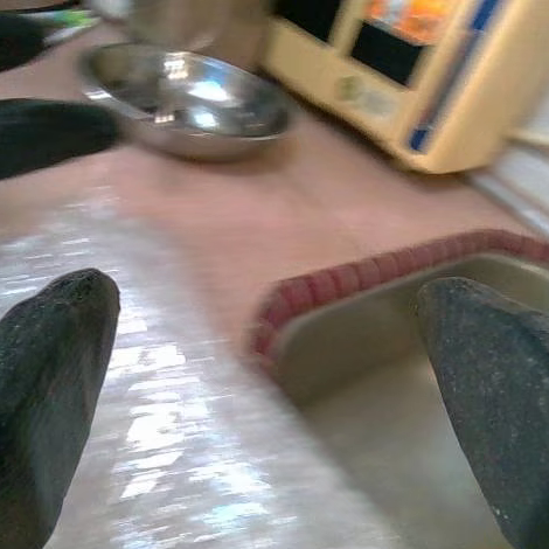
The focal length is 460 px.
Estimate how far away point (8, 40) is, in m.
0.209
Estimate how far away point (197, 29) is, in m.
0.407
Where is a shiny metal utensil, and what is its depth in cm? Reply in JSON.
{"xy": [189, 105], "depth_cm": 38.0}
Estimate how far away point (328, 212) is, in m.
0.316
